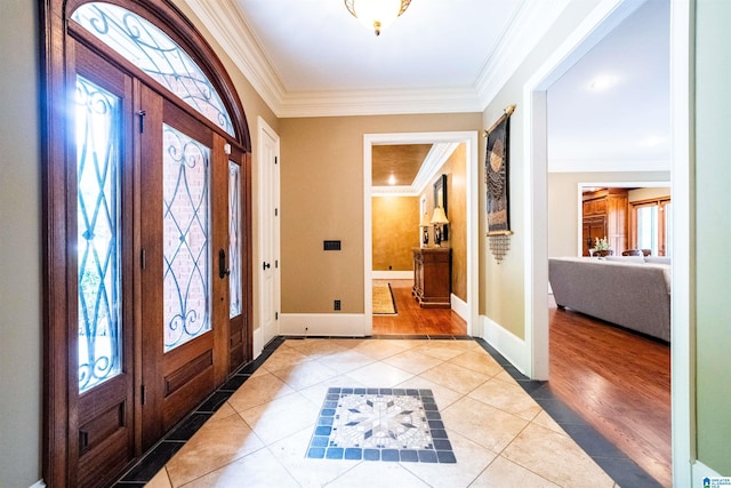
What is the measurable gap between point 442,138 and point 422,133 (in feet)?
0.84

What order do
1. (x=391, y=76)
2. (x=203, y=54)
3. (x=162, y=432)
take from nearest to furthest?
1. (x=162, y=432)
2. (x=203, y=54)
3. (x=391, y=76)

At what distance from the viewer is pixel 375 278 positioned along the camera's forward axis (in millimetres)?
9039

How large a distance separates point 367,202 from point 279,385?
83.9 inches

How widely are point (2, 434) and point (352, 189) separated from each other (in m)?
3.01

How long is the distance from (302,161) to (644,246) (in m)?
9.91

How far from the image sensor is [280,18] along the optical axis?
7.36 feet

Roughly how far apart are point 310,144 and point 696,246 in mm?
3281

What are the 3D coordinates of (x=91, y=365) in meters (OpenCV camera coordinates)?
(-1.20, 0.53, 1.26)

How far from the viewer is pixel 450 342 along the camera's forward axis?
3.20 meters

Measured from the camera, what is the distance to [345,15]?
219 cm

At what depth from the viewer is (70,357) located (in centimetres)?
112

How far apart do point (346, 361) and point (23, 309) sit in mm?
2152

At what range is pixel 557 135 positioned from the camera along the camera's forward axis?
4.98 metres

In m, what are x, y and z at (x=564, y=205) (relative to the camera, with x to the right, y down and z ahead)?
(4.49, -0.88, 6.50)

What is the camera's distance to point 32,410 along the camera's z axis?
1.00 m

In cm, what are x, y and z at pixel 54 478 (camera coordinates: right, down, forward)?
(-114, 86, 105)

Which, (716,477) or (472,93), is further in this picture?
(472,93)

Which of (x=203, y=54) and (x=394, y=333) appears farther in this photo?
(x=394, y=333)

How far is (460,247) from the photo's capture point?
14.3 ft

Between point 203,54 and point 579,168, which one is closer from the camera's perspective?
point 203,54

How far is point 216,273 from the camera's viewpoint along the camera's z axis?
7.06ft

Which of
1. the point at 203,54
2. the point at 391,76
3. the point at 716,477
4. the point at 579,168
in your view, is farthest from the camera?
the point at 579,168
